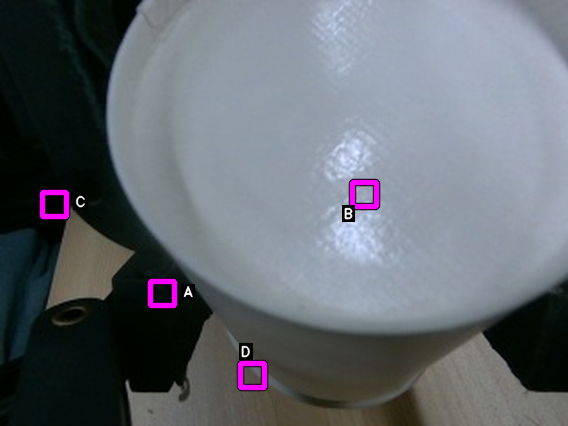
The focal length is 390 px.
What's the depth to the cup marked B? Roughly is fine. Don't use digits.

two inches

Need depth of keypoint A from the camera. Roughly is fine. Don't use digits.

three inches

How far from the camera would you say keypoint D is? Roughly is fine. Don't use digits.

seven inches

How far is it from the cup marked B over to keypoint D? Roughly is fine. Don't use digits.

five inches

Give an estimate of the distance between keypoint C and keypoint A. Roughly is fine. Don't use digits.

twelve inches

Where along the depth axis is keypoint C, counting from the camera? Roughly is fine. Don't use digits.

thirteen inches

